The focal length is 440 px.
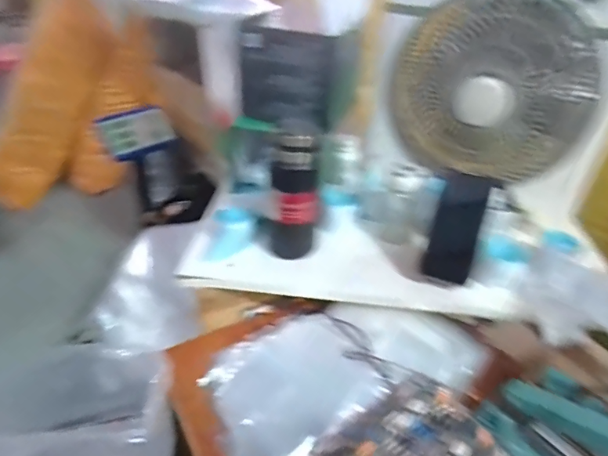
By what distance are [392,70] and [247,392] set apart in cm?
58.1

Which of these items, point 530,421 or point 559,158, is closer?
point 530,421

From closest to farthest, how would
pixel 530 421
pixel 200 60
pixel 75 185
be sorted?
pixel 530 421 → pixel 200 60 → pixel 75 185

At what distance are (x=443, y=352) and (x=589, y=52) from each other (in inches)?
19.41

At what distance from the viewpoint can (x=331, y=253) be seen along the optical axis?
750 mm

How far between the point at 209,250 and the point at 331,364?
259 millimetres

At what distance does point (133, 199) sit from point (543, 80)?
1780mm

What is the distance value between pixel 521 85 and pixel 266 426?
0.651 meters

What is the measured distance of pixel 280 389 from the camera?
23.55 inches

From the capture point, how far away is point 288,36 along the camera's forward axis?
2.211 feet

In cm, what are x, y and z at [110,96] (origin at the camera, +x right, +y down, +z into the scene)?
(-88.3, -59.8, 199.4)

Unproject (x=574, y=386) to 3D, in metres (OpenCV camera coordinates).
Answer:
(0.379, 0.222, 0.613)

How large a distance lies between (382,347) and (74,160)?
1763 mm

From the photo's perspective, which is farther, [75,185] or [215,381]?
[75,185]

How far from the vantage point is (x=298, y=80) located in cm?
68.3

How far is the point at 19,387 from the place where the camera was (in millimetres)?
1012

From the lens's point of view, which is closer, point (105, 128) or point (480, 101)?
point (480, 101)

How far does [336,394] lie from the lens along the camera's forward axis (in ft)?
1.918

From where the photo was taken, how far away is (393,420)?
52.4cm

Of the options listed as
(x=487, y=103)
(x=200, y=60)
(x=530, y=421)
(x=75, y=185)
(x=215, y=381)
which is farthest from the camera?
(x=75, y=185)

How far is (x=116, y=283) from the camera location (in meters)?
1.157

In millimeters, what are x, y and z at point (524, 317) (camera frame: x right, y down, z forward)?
(318, 129, 632)

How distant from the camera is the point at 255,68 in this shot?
68.0 centimetres
